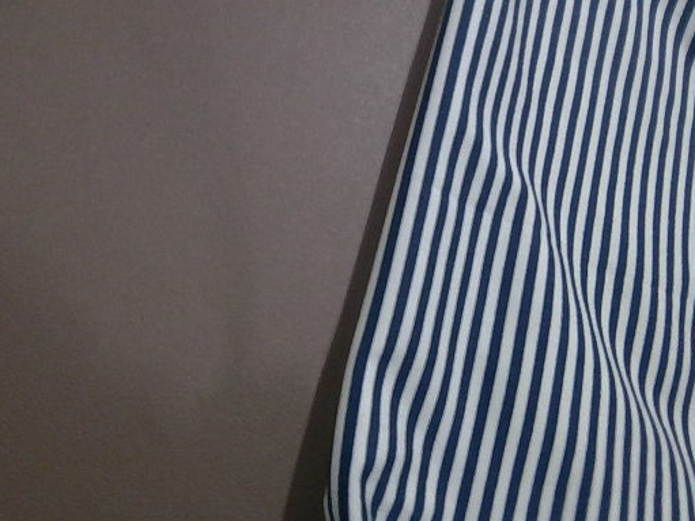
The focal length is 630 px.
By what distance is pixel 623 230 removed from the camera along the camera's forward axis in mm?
212

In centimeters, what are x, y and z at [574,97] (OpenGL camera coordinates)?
(7.4, 5.3, -21.2)

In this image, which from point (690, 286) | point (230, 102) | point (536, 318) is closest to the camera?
point (230, 102)

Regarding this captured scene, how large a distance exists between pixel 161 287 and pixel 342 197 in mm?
56

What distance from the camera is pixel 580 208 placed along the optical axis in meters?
0.207

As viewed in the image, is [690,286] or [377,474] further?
[690,286]

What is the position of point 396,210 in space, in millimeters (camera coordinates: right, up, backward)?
(14, 15, -184)

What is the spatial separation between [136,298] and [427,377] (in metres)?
0.082

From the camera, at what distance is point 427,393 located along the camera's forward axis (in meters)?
0.178

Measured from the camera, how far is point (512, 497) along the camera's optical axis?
18.2 cm

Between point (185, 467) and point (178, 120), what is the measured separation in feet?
0.290

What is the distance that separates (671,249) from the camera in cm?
21.7

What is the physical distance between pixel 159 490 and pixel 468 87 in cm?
14.4

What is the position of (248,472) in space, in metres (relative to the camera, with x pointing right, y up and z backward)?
(-0.025, -0.054, -0.158)

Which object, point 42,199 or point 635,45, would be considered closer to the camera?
point 42,199

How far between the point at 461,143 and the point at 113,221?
10.3cm

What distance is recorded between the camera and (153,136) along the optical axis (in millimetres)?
161

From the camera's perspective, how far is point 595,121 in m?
0.213

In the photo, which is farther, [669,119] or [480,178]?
[669,119]

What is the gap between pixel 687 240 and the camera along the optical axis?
0.221 metres

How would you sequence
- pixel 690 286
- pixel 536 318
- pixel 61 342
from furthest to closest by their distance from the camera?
pixel 690 286, pixel 536 318, pixel 61 342

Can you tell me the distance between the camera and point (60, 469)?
0.143 m
